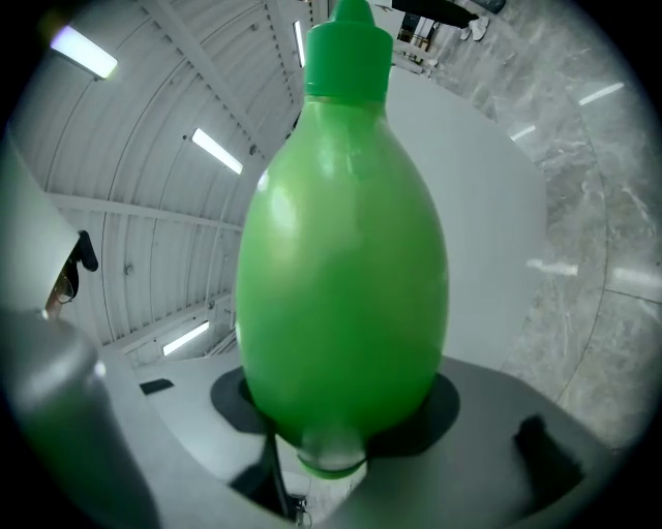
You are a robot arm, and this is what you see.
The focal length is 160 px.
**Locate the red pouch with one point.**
No red pouch in view

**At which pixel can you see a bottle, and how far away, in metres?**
(343,270), 0.05 m

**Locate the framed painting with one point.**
Framed painting not visible

